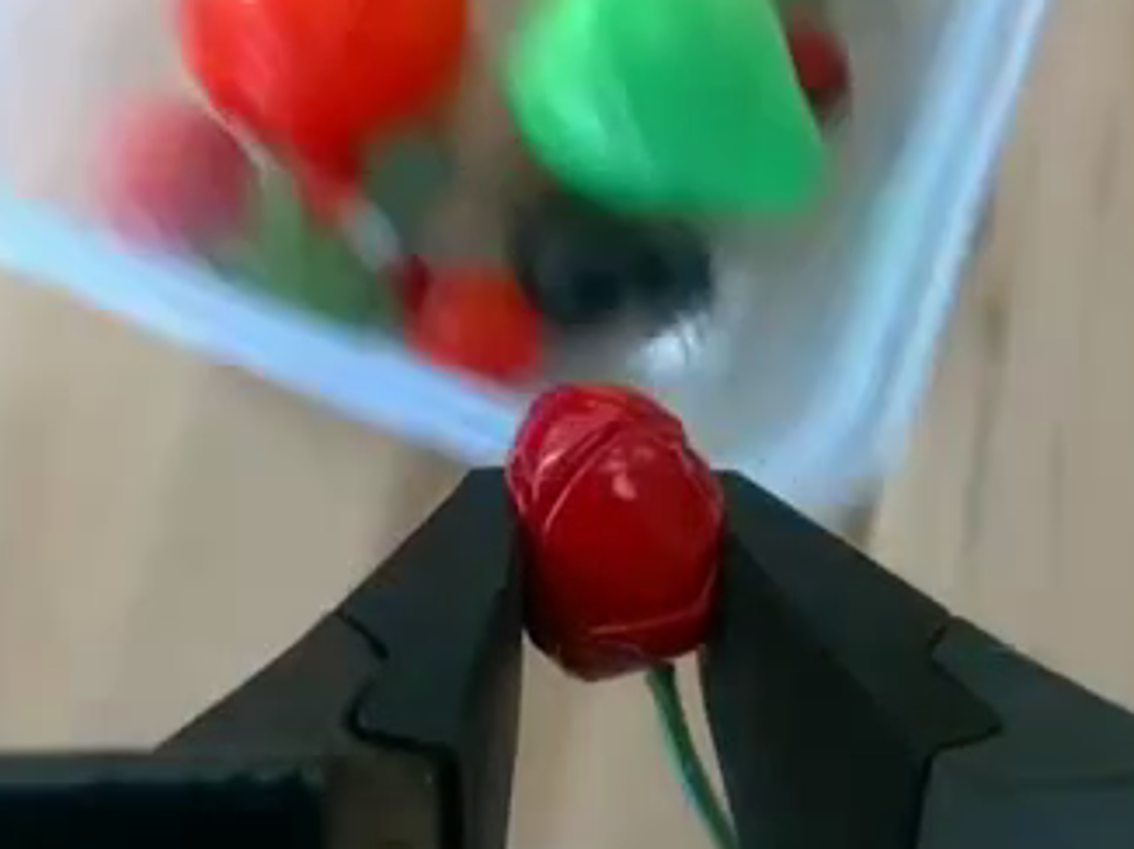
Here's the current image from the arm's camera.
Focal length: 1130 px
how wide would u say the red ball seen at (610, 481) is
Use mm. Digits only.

17

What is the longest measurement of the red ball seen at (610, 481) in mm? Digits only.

23

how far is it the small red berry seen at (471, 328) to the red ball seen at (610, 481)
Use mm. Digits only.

100

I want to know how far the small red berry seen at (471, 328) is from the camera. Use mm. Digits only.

189

